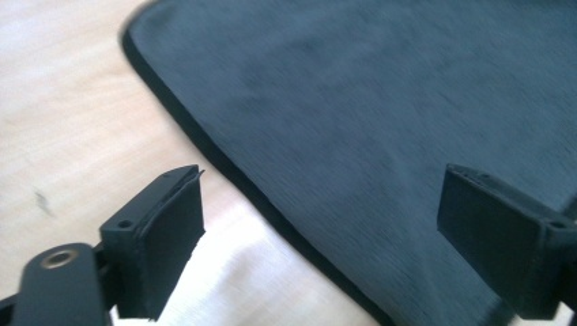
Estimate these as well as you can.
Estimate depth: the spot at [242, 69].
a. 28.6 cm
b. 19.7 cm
b
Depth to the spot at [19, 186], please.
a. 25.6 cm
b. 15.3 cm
b
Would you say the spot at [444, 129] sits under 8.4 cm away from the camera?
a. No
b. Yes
a
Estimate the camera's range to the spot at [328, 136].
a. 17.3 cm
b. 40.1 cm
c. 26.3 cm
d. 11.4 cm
a
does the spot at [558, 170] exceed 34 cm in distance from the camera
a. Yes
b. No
b
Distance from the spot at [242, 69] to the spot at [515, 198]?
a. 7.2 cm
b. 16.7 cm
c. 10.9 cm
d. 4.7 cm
b
